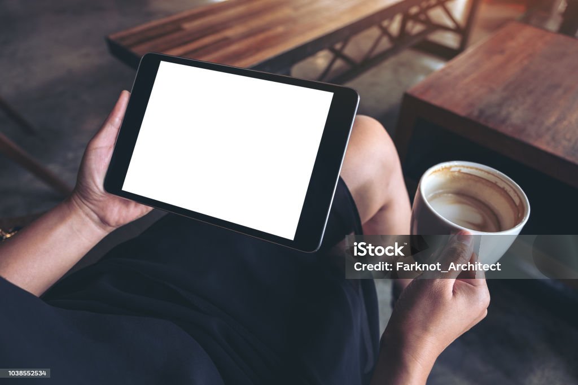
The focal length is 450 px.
(1) Need the black tablet at column 233, row 147's length.
Solution: 0.195 m
